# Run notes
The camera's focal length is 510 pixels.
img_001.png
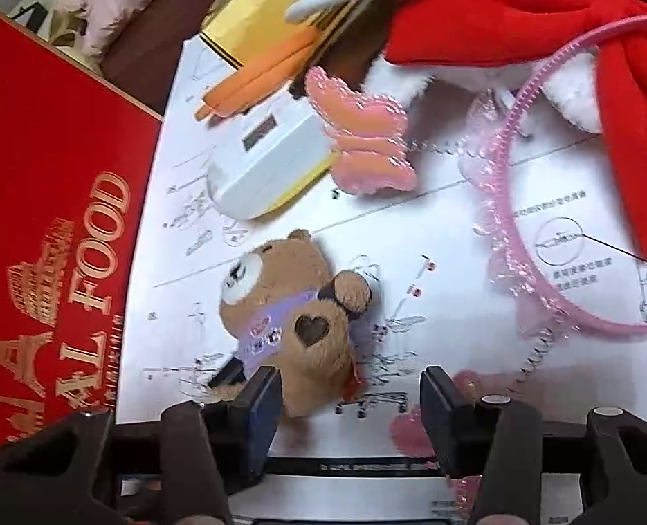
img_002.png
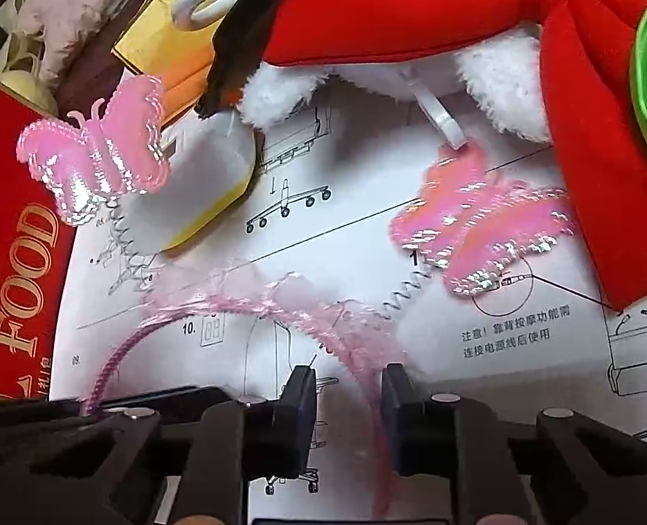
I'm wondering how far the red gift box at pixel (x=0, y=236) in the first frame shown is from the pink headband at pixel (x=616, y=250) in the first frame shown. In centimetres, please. The vector from the pink headband at pixel (x=616, y=250) in the first frame shown to the red gift box at pixel (x=0, y=236) in the first frame shown has a length of 38.5 cm.
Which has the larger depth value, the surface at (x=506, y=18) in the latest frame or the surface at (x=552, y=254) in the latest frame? Between the surface at (x=506, y=18) in the latest frame and the surface at (x=552, y=254) in the latest frame, the object deeper in the scene is the surface at (x=552, y=254) in the latest frame.
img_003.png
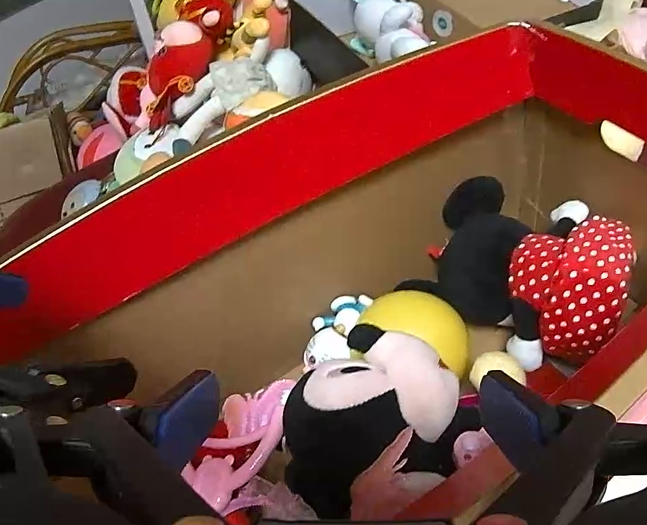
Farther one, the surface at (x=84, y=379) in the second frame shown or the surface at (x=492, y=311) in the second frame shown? Between the surface at (x=84, y=379) in the second frame shown and the surface at (x=492, y=311) in the second frame shown, the one lying at greater depth is the surface at (x=84, y=379) in the second frame shown.
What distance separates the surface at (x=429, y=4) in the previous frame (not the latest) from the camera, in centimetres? The scene depth at the surface at (x=429, y=4) in the previous frame (not the latest) is 13.0 cm.
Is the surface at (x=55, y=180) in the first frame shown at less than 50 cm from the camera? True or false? True.
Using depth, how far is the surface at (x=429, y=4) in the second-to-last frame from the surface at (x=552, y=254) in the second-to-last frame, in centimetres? Between the surface at (x=429, y=4) in the second-to-last frame and the surface at (x=552, y=254) in the second-to-last frame, the distance is 8.5 cm.
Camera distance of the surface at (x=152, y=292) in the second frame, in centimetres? The surface at (x=152, y=292) in the second frame lies at roughly 29.9 cm from the camera.
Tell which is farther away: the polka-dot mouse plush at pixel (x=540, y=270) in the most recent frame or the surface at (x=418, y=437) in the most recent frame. In terms of distance to the camera, between the polka-dot mouse plush at pixel (x=540, y=270) in the most recent frame and the surface at (x=418, y=437) in the most recent frame the larger belongs to the polka-dot mouse plush at pixel (x=540, y=270) in the most recent frame.
